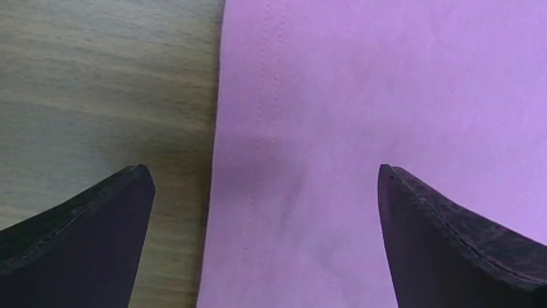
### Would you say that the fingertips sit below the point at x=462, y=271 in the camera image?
Nope.

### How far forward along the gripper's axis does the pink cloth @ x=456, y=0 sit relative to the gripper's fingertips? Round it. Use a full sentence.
The axial distance from the jaws to the pink cloth @ x=456, y=0 is 8 cm.

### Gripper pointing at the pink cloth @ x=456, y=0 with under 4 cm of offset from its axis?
Nope.

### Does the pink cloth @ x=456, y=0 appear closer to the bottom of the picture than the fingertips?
Nope.

